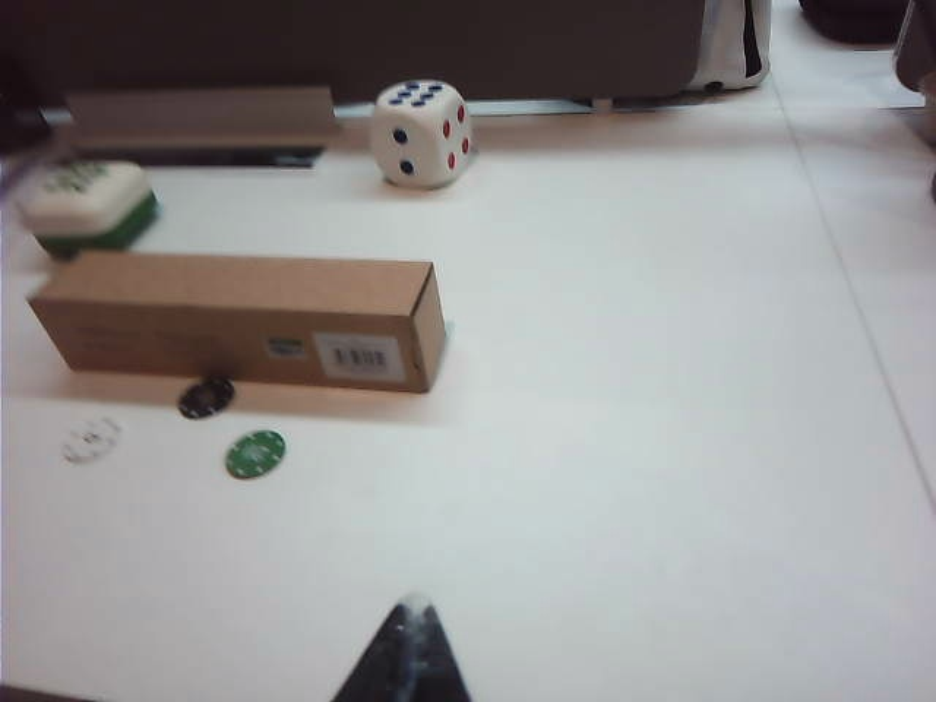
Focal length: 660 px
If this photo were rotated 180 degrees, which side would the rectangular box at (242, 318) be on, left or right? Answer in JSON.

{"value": "right"}

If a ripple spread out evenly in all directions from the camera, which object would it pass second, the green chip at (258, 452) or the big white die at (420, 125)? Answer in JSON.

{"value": "the big white die"}

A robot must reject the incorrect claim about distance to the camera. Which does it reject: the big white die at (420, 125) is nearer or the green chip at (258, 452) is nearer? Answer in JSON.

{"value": "the big white die is nearer"}

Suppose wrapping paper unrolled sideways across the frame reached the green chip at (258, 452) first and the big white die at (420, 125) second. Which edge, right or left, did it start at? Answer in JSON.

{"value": "left"}

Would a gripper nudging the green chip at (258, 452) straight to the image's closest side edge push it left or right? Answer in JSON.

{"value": "left"}

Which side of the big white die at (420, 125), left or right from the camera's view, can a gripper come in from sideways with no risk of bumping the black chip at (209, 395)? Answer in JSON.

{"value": "right"}

